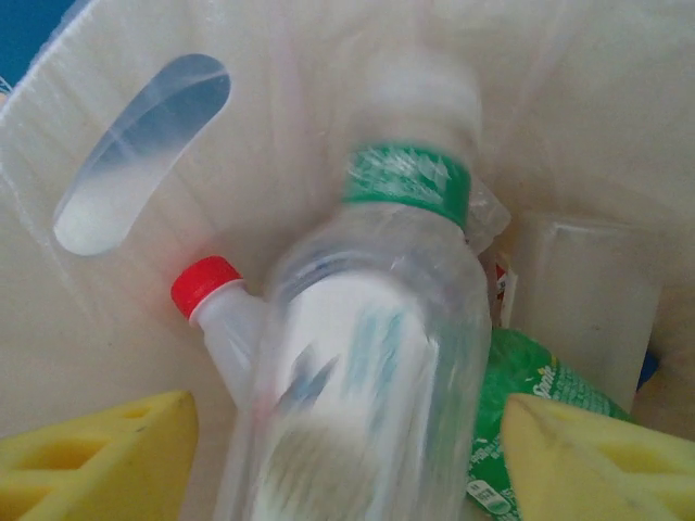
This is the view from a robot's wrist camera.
- closer to viewer pixel (x=577, y=25) vs pixel (x=391, y=65): Pixel (x=577, y=25)
- pixel (x=550, y=125) camera range: 18 centimeters
- pixel (x=121, y=314) depth from viewpoint: 18 centimeters
- straight-line distance pixel (x=113, y=199) to pixel (x=209, y=457): 13 centimeters
